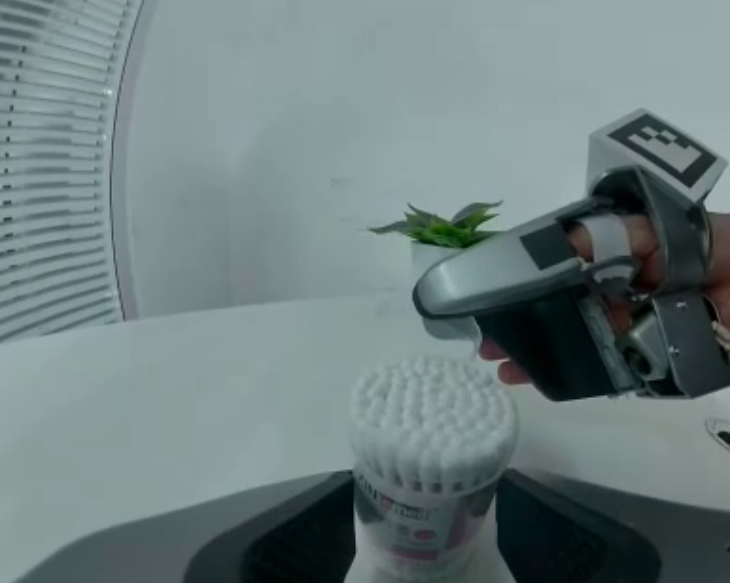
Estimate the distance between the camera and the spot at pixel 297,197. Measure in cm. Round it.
69 centimetres

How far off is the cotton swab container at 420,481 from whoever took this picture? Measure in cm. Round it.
6 centimetres

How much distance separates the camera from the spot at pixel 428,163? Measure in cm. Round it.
56 centimetres

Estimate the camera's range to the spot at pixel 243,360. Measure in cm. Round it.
27 centimetres

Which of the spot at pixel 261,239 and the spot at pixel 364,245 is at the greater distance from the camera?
the spot at pixel 261,239

